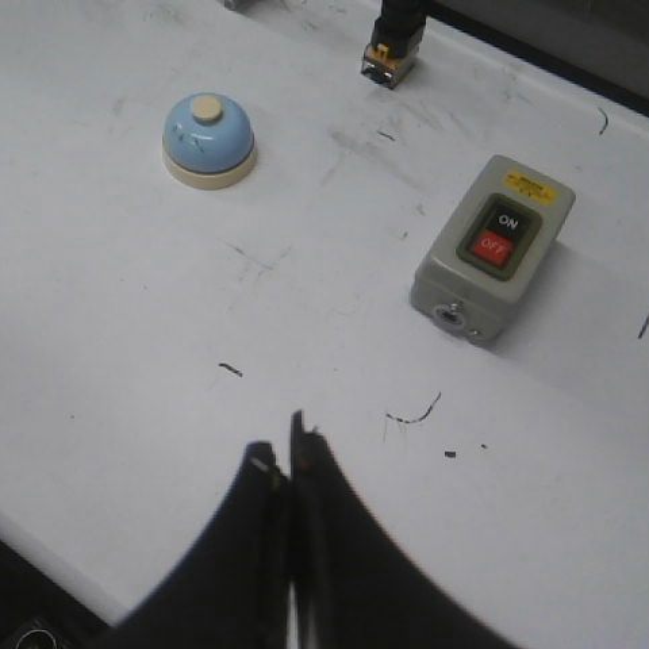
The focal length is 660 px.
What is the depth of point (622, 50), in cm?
48.1
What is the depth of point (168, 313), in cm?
39.8
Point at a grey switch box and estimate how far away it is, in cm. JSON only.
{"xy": [476, 271], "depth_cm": 36.4}
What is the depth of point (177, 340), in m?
0.39
